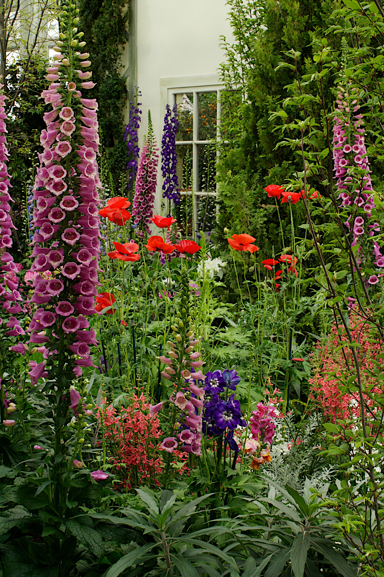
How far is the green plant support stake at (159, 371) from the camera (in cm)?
202.0
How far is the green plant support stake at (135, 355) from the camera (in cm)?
201.0
